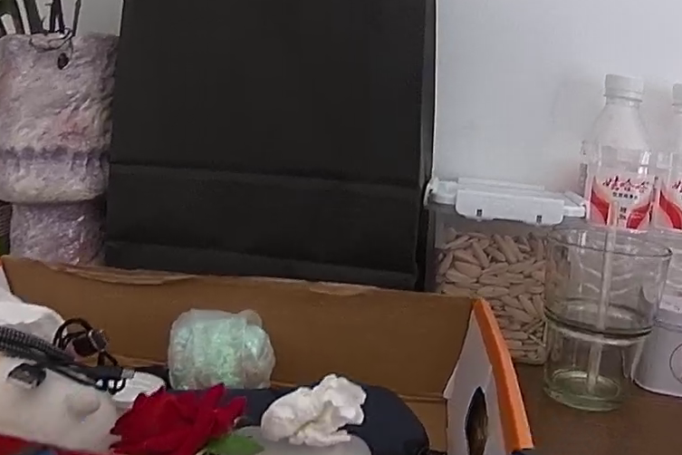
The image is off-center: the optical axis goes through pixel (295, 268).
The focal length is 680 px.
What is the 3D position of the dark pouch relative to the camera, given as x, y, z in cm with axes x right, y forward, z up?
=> (5.3, 32.4, -6.5)
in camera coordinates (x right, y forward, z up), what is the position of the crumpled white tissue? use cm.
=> (1.1, 25.9, -4.4)
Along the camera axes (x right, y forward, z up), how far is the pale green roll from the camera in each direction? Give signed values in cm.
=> (-3.5, 36.6, -3.1)
